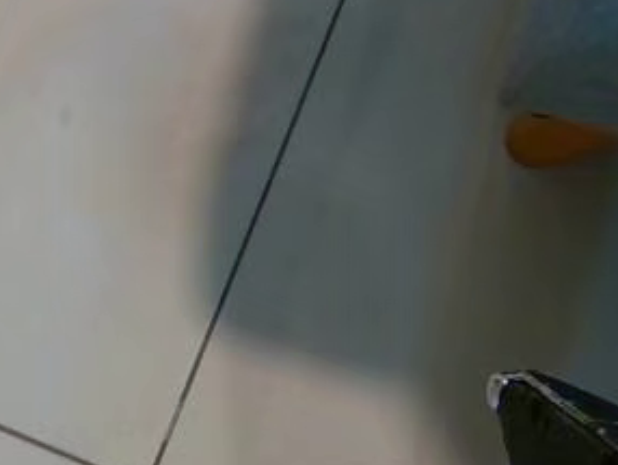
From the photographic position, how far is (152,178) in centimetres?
60.4

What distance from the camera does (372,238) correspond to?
0.608 meters

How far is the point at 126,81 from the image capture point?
620 millimetres

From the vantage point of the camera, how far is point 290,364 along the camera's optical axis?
57.8 centimetres

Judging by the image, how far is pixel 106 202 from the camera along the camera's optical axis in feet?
1.955

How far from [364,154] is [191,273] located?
144 mm

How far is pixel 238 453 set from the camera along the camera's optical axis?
557 mm

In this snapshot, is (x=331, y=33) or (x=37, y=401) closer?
(x=37, y=401)

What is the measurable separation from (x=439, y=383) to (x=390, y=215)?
0.117m

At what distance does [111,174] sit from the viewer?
1.974ft

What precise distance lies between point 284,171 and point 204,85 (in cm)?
8.4

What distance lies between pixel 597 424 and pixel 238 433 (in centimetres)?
48.7

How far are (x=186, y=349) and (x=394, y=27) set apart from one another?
0.270 m

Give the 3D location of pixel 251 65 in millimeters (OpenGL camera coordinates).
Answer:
(-42, 115, -632)

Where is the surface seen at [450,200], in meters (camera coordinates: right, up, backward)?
(0.093, 0.020, -0.621)

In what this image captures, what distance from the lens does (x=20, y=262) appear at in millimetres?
578

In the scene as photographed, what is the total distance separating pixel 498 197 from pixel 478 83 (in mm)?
83

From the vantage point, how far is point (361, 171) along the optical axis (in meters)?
0.620

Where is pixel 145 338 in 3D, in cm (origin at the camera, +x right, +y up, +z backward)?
(-10.8, -7.0, -57.3)
